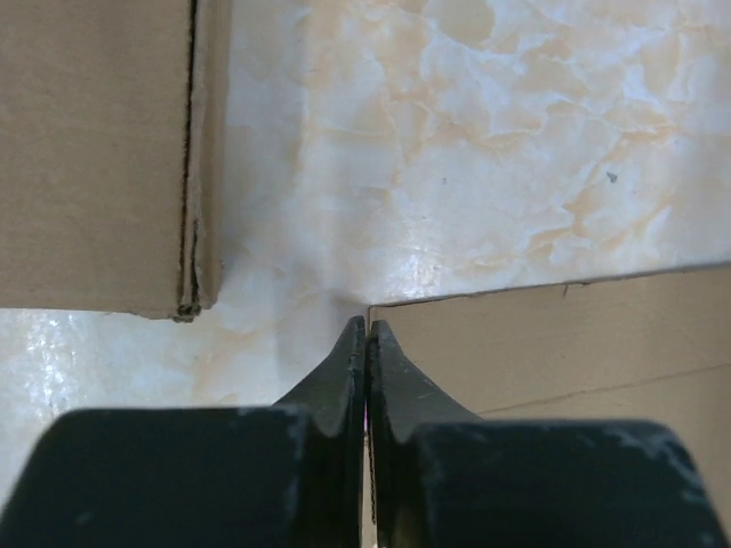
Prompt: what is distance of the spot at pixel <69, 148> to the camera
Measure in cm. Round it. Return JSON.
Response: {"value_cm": 9}

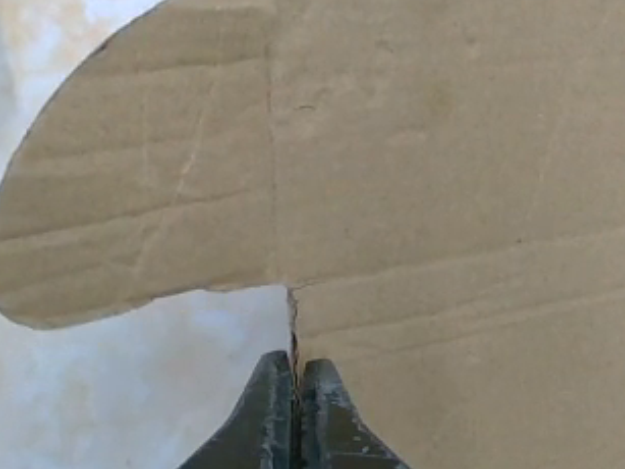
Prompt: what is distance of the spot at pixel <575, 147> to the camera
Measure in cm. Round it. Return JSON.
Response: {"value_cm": 19}

